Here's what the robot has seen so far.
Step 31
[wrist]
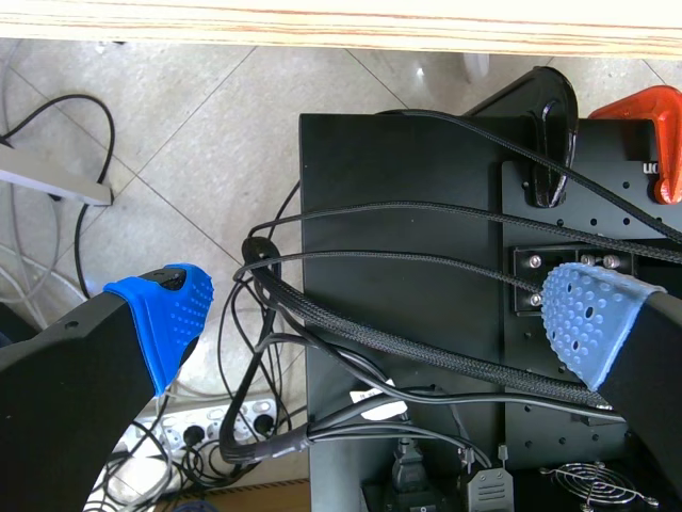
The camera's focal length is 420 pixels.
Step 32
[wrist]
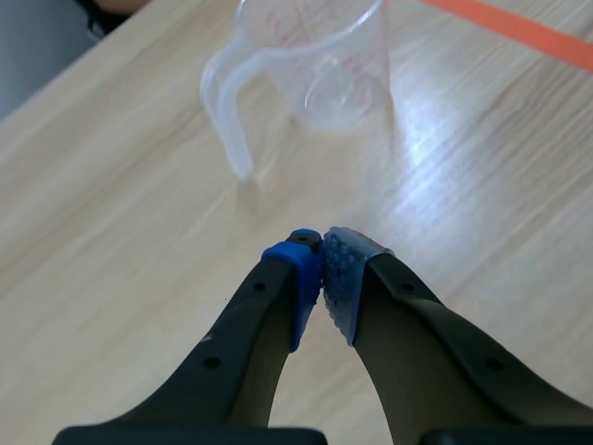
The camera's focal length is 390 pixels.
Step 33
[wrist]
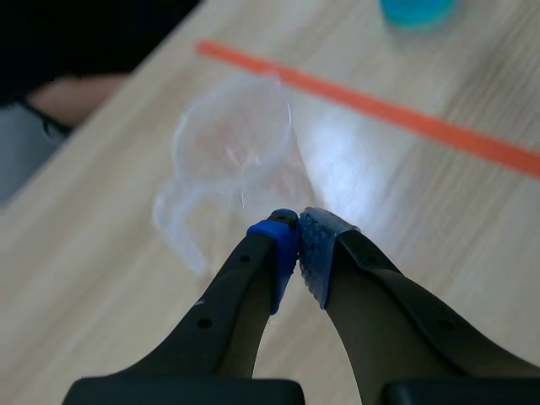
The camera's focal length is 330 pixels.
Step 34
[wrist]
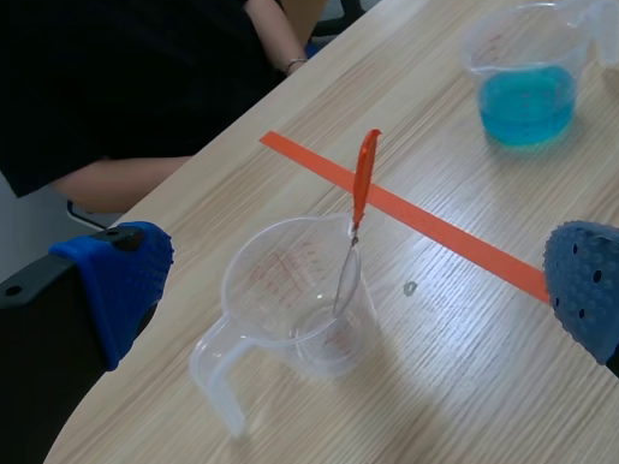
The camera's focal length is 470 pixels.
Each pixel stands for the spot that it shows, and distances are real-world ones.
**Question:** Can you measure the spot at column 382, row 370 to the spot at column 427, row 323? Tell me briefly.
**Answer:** Best guess: 4.6 centimetres.

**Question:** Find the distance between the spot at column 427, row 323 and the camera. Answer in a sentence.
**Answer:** It's about 33.5 centimetres away.

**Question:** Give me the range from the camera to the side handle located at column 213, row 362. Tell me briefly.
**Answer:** Approximately 29.4 centimetres.

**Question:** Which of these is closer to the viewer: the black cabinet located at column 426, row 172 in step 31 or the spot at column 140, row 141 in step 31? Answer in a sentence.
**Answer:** That would be the black cabinet located at column 426, row 172 in step 31.

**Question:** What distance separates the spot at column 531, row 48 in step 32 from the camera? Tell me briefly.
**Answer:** Depth: 26.4 centimetres.

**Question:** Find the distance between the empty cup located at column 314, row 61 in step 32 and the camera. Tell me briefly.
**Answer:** 21.8 centimetres or so.

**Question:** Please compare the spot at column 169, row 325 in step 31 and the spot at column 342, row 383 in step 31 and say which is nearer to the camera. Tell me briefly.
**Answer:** the spot at column 169, row 325 in step 31

